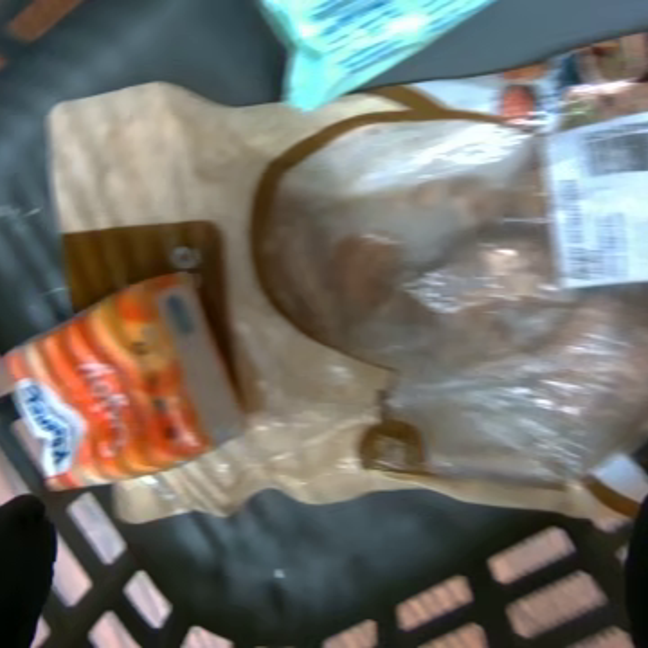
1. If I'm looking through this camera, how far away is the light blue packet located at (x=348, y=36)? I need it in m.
0.171 m.
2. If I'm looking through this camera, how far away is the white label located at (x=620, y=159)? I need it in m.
0.169 m.
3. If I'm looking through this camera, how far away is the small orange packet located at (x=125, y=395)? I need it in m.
0.171 m.
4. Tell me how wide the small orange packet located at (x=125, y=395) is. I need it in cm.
5.1 cm.
